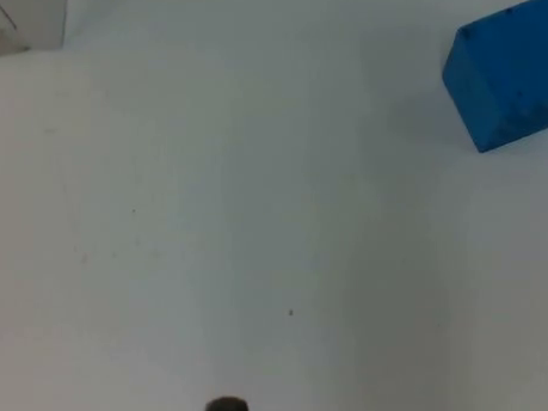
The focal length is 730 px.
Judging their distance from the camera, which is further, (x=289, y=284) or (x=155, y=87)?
(x=155, y=87)

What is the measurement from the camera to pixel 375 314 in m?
0.36

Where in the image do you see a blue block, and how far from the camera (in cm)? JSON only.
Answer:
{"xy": [521, 71], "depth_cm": 34.4}

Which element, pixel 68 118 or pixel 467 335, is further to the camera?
pixel 68 118

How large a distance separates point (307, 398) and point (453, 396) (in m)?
0.07

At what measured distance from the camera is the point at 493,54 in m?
0.35

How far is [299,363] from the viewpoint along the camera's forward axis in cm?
35.8

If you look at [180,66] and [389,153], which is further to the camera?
[180,66]

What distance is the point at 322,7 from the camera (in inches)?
16.59

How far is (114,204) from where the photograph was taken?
393mm

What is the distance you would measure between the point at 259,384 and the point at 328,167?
12.0 centimetres

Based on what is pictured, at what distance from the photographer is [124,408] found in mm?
358

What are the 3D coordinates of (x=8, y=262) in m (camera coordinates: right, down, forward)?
(-0.140, 0.030, 0.387)

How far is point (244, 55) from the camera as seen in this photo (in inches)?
16.36

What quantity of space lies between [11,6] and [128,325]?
0.567 ft

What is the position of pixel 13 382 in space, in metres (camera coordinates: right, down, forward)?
(-0.131, 0.090, 0.366)

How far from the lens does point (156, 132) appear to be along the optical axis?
404 millimetres

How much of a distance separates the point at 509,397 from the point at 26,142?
28.6cm
